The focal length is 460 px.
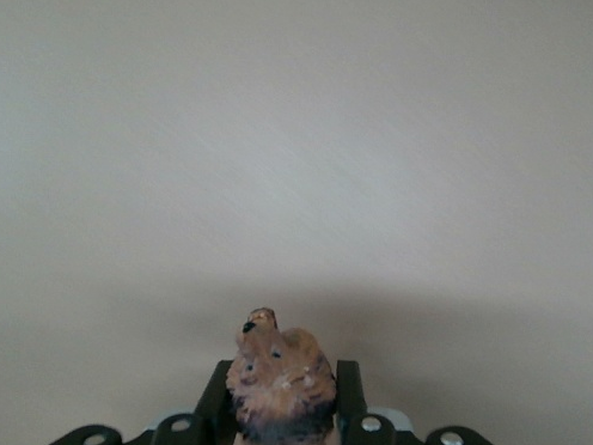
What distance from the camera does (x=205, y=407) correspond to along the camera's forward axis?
13.1 cm

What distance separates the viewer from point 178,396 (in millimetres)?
235

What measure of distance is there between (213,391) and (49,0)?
22.6cm

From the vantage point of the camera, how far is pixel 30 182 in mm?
245

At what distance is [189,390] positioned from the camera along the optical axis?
234 mm

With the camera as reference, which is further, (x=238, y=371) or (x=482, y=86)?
(x=482, y=86)

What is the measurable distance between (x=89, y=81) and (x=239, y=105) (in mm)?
81

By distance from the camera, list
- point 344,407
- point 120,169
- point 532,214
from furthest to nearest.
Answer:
point 120,169, point 532,214, point 344,407

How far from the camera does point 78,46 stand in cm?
24.5

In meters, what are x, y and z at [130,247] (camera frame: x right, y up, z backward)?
(-0.084, -0.012, -0.239)

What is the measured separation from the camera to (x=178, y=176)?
238 millimetres

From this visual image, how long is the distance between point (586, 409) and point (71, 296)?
26.0cm

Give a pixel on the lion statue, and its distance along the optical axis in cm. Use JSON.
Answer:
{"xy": [280, 381], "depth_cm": 13.3}

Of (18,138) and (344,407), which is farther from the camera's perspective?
(18,138)

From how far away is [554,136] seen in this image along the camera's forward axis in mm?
221

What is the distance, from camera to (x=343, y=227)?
229mm

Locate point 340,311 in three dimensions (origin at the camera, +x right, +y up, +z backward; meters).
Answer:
(0.022, -0.044, -0.228)

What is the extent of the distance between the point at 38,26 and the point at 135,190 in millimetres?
103
